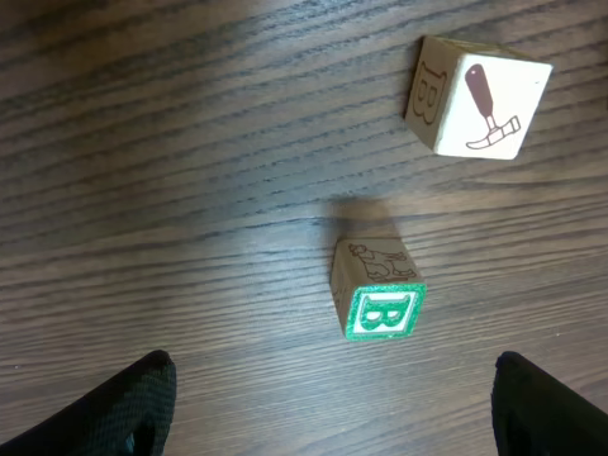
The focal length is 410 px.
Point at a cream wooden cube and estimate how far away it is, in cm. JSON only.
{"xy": [480, 82], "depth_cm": 11.7}
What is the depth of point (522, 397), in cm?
7.3
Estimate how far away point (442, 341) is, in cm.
22.9
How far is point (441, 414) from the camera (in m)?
0.273
